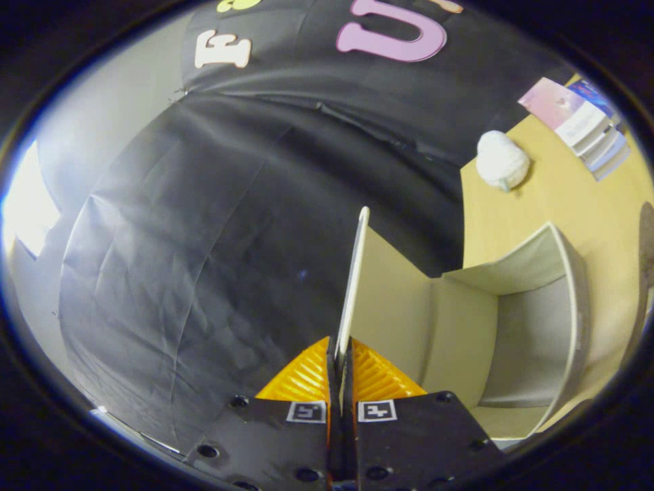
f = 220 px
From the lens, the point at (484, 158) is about 36.4 centimetres away.
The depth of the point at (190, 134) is 56.9 centimetres.
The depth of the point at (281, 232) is 53.1 centimetres.
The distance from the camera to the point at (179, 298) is 42.4 centimetres.
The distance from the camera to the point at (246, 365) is 40.9 centimetres.
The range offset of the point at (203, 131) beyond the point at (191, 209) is 8.5 centimetres.
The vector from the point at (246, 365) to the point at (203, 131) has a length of 80.5 centimetres.
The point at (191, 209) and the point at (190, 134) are 36.3 centimetres apart.
